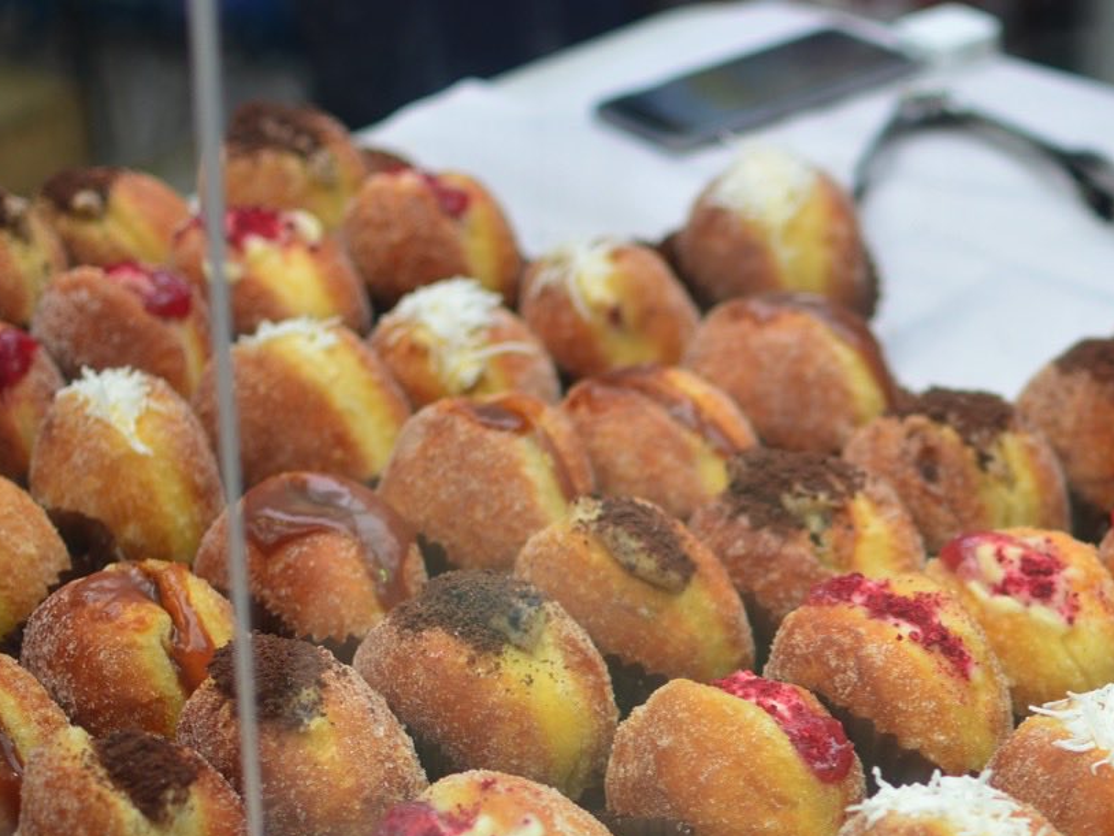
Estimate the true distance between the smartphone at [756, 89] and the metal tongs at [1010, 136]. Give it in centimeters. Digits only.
12
